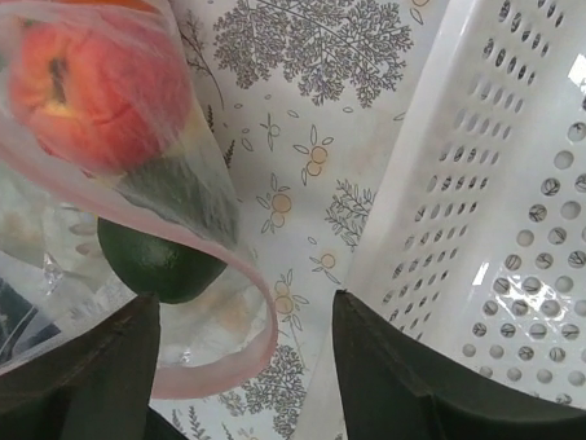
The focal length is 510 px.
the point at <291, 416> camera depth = 31.2 cm
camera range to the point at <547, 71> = 20.9 cm
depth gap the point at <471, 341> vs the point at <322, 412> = 4.7 cm
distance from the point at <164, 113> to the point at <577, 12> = 16.1 cm
